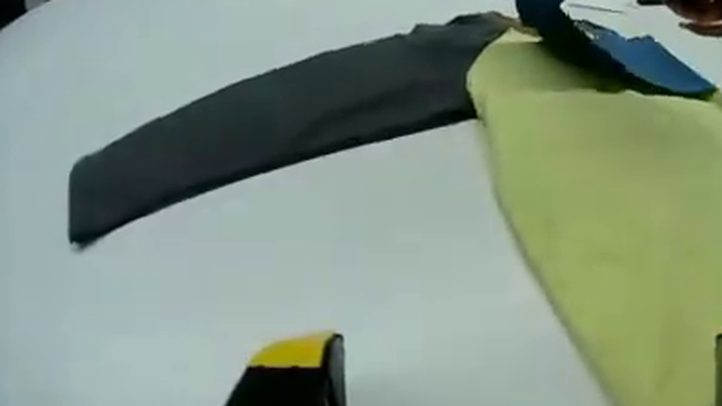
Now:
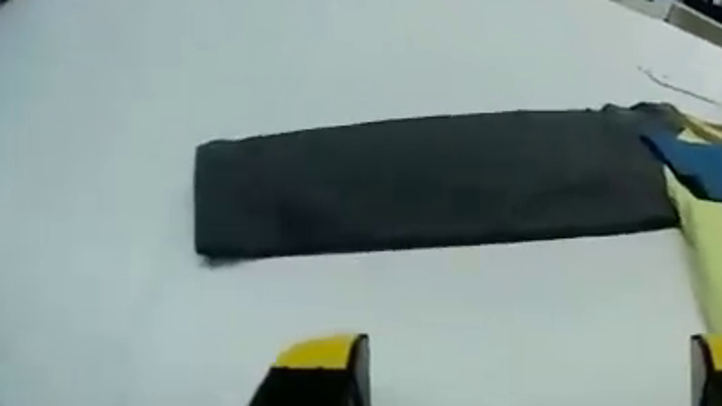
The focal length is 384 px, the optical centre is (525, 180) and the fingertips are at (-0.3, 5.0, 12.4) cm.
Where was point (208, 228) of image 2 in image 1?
[81, 219]
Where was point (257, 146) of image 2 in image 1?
[114, 148]
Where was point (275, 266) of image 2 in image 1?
[126, 232]
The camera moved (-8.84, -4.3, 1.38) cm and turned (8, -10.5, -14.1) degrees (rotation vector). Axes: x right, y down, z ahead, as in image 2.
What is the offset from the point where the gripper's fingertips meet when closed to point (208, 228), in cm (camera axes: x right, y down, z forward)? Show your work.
Same point in image 1: (81, 219)
Lens distortion: too large to triangulate
Estimated depth ≈ 13.9 cm
Right of the camera ≈ -15.5 cm
Down from the camera ≈ 2.4 cm
Offset = (right, down, depth) - fingertips = (-15.5, 2.4, 13.9) - (-0.3, 5.0, 12.4) = (-15.2, -2.6, 1.5) cm
Would closing now pinch that exact spot? no
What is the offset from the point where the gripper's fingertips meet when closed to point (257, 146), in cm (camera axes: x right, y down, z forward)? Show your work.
Same point in image 1: (114, 148)
Lens distortion: too large to triangulate
Estimated depth ≈ 19.1 cm
Right of the camera ≈ -16.3 cm
Down from the camera ≈ -2.1 cm
Offset = (right, down, depth) - fingertips = (-16.3, -2.1, 19.1) - (-0.3, 5.0, 12.4) = (-16.0, -7.1, 6.7) cm
Would closing now pinch that exact spot? no
